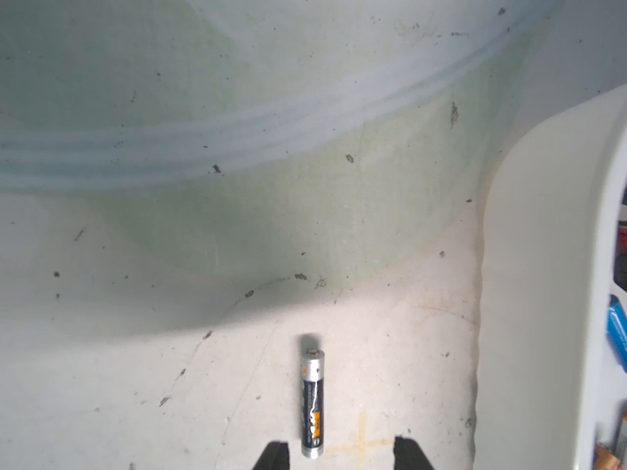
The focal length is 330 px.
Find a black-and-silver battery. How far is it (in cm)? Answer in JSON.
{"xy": [312, 404], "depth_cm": 13.3}
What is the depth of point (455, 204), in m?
0.139
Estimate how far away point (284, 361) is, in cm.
13.7
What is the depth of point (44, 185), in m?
0.110
